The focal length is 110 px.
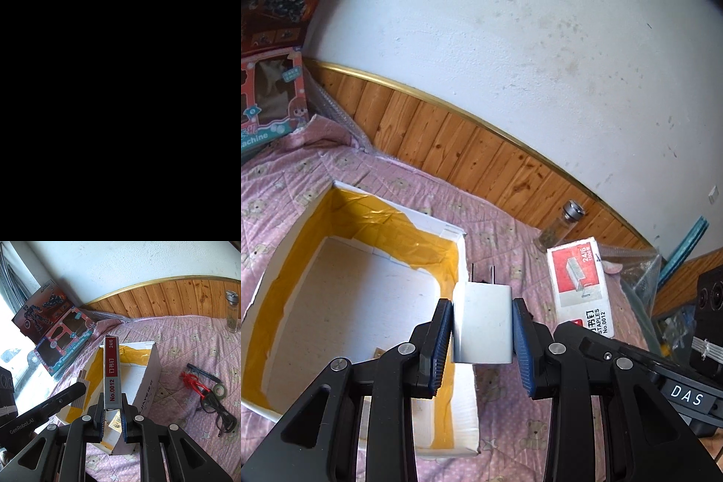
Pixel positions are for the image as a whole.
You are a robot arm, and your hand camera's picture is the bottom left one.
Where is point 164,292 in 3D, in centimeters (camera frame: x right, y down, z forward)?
(24.1, -37.3, 50.3)

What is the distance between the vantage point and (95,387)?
42.9cm

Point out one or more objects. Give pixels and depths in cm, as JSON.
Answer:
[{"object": "charger", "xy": [79, 402], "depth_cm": 14.6}, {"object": "box", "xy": [149, 382], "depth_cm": 27.7}, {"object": "bed", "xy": [195, 339], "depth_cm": 40.4}]

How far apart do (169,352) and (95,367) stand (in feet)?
0.971

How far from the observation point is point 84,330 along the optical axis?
0.744 m

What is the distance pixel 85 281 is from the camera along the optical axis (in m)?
0.626

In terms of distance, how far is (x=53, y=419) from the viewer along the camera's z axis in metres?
0.424

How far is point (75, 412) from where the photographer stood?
0.344 metres

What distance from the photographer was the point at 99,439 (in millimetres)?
64

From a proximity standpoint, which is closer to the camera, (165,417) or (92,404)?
(165,417)

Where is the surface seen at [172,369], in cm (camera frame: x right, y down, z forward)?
(18.2, 2.4, 36.9)

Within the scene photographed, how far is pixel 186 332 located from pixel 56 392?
0.742 metres

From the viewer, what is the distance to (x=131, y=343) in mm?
363

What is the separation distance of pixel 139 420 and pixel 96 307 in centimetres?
86.9

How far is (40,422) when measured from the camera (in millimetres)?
78

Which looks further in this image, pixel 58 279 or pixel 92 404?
pixel 58 279

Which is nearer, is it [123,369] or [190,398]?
[190,398]

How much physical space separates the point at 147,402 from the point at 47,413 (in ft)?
0.784
